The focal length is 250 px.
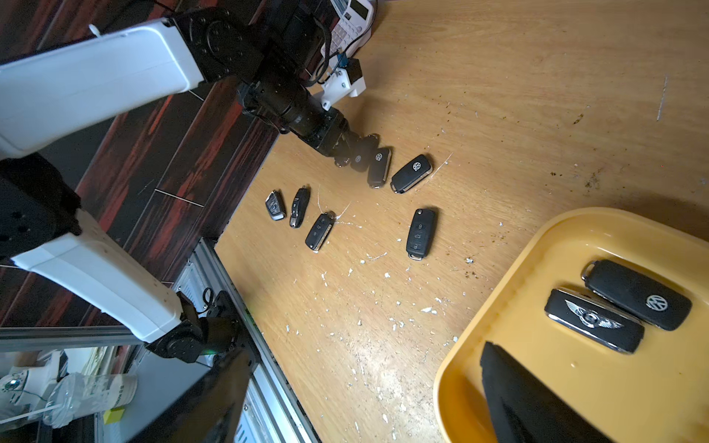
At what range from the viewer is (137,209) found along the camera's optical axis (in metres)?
0.577

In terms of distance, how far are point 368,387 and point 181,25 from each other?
0.448 m

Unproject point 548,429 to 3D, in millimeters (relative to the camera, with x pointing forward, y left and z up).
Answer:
(63, -48, -50)

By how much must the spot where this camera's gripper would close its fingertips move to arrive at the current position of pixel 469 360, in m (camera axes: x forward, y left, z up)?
(0.185, -0.124, -0.098)

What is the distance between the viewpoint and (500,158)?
0.337 metres

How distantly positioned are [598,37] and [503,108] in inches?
5.04

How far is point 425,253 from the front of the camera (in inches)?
13.45

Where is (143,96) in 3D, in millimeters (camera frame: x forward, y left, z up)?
(250, 218, 116)

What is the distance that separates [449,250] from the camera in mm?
336

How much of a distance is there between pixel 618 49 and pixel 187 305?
72.0 centimetres

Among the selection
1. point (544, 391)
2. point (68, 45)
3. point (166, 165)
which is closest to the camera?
point (544, 391)

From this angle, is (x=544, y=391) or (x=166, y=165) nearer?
(x=544, y=391)

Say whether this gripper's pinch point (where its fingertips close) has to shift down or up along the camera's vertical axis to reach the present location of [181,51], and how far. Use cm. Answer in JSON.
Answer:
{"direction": "up", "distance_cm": 20.9}

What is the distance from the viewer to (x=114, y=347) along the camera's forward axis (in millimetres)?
718

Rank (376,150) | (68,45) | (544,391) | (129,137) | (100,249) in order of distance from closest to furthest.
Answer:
(544,391) → (68,45) → (100,249) → (376,150) → (129,137)

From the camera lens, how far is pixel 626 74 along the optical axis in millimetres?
289

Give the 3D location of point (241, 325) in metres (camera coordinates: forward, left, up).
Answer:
(0.503, 0.238, -0.200)

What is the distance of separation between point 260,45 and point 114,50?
13.7 cm

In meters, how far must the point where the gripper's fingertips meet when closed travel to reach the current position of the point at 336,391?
0.326

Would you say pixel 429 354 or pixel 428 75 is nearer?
pixel 429 354

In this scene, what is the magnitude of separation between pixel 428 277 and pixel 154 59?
0.382 m

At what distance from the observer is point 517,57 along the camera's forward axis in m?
0.366

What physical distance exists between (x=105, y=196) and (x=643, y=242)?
0.854 meters

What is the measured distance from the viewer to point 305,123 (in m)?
0.373

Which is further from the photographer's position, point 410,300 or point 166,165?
point 166,165

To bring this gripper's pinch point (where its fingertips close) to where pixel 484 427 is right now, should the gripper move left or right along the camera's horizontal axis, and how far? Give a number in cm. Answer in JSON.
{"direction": "right", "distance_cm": 13.0}

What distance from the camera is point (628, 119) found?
0.903 ft
